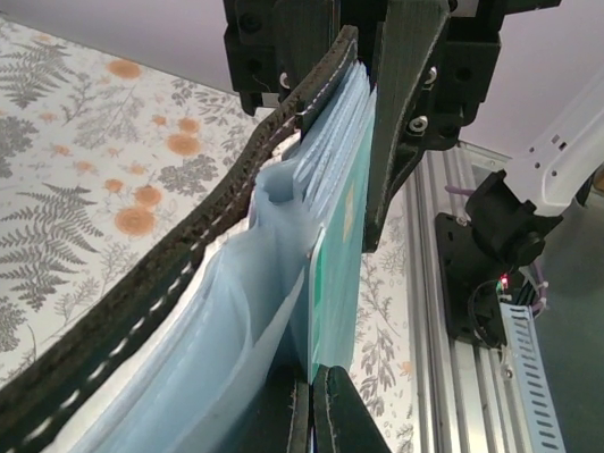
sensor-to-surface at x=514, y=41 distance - 72.1 centimeters
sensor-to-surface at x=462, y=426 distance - 48.0 centimeters
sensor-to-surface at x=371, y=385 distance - 48.1 centimeters
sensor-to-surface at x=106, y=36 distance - 77.4 centimeters
